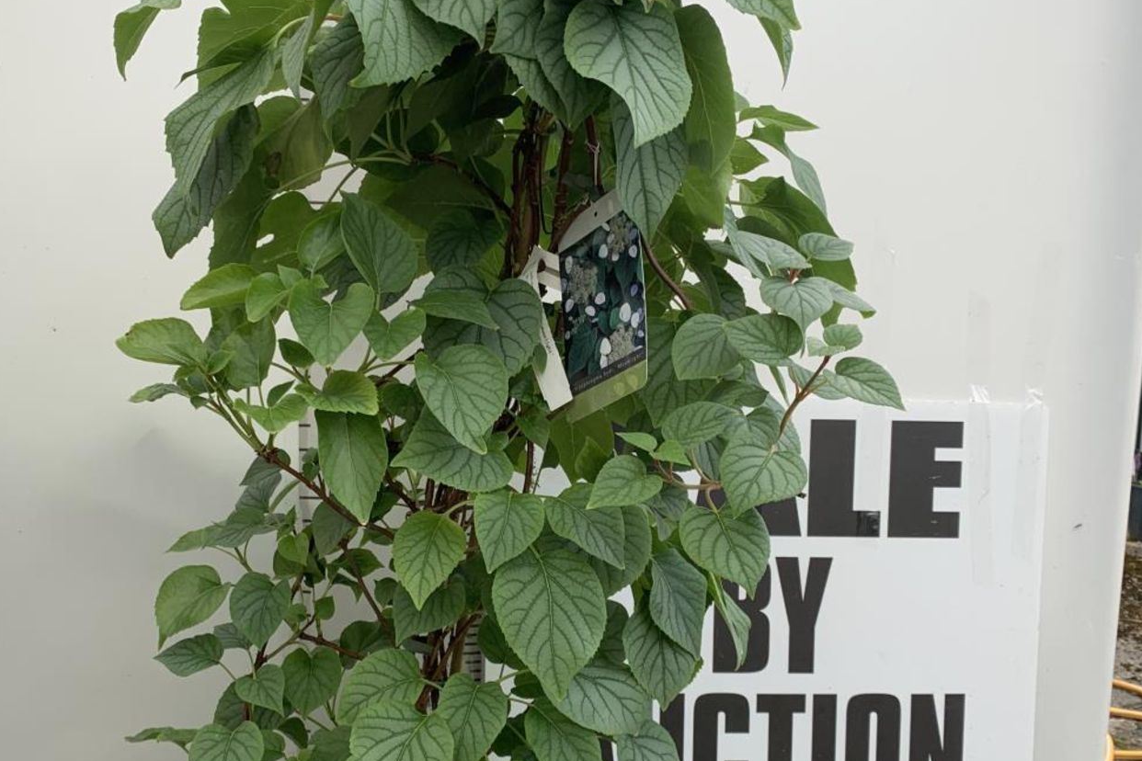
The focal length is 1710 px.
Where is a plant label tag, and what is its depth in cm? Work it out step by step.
Position in the image: (602, 307)
Endpoints: (596, 413), (604, 194)
Size in the image = √((604 − 596)² + (413 − 194)²) = 219 px
Physical size ≈ 18.5 cm
Distance from the camera = focal length × physical size ÷ size in the image = 1710 × 18.5 ÷ 219 = 144.5 cm
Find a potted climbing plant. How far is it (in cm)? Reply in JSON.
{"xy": [475, 485], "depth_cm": 141.6}
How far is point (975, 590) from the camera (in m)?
2.118
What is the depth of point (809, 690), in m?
2.110
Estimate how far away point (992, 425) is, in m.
2.102
